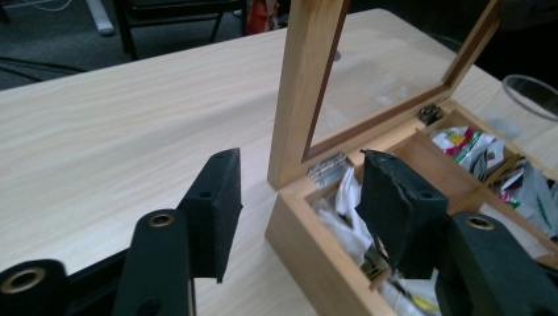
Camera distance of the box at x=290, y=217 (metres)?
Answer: The depth is 0.194 m.
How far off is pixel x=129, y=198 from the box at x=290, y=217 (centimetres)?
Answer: approx 15.1 cm
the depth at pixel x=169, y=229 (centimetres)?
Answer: Looks like 6.8 cm.
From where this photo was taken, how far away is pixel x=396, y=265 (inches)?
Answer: 3.0 in from the camera.
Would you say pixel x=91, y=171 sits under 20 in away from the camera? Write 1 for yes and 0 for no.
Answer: 1
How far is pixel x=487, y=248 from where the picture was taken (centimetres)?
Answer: I'd estimate 5.7 cm.
